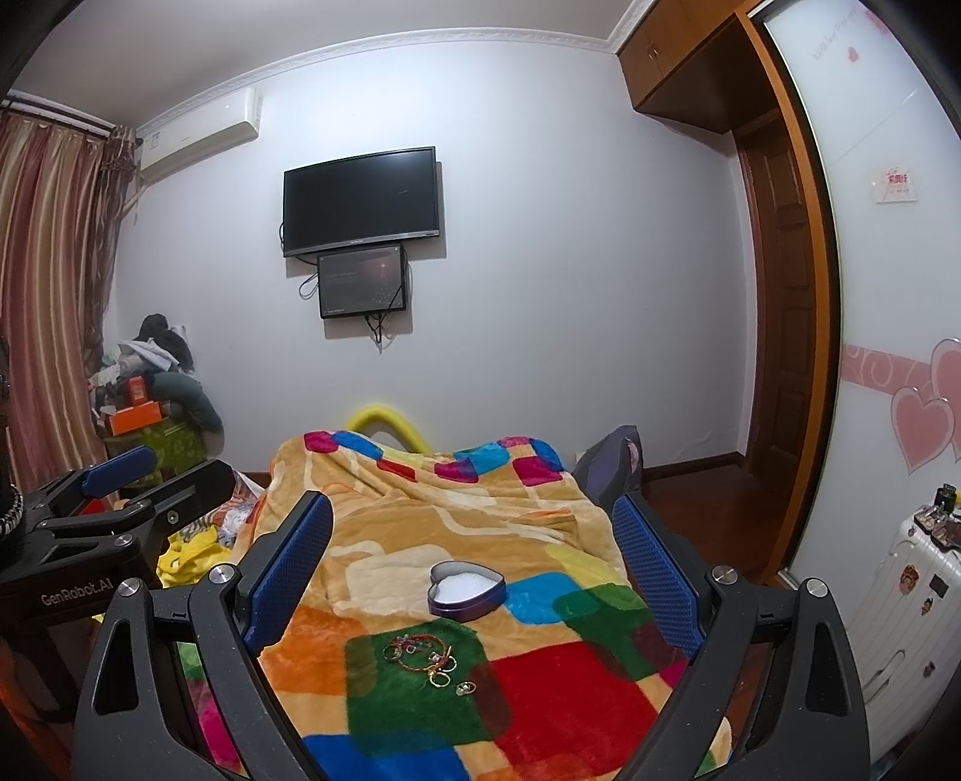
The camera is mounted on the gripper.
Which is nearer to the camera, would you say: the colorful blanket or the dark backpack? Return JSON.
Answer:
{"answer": "colorful blanket"}
